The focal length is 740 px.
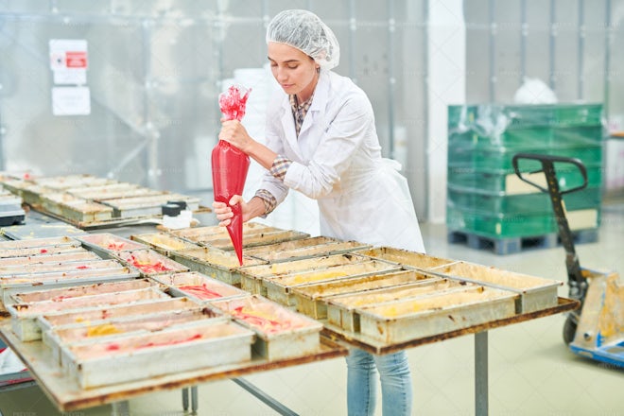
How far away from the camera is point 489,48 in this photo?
8.29 meters

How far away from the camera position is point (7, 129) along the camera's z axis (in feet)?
20.5

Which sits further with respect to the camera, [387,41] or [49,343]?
[387,41]

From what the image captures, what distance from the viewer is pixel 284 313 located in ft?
5.80

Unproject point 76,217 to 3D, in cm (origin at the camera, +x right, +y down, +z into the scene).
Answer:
(-109, 5, 342)

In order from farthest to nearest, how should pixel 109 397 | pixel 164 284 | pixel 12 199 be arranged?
pixel 12 199, pixel 164 284, pixel 109 397

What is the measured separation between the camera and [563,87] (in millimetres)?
8914

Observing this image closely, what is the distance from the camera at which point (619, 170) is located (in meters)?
9.53

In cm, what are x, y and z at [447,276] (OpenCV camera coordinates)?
(38, 19, 206)

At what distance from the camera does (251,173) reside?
550 centimetres

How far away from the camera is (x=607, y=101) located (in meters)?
9.33

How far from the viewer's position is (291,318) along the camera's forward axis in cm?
172

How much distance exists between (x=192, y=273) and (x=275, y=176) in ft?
1.54

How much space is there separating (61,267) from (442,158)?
6.34 metres

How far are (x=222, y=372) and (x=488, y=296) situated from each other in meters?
0.76

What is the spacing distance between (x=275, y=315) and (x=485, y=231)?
505 cm

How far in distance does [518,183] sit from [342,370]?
3.25m

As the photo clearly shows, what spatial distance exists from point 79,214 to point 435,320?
2.12 meters

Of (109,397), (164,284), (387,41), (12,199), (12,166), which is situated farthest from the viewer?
(387,41)

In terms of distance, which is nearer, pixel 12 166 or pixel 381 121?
pixel 12 166

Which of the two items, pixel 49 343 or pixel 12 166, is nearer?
pixel 49 343

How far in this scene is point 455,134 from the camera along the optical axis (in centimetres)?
688

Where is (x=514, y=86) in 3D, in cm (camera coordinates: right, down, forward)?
(235, -141, 854)
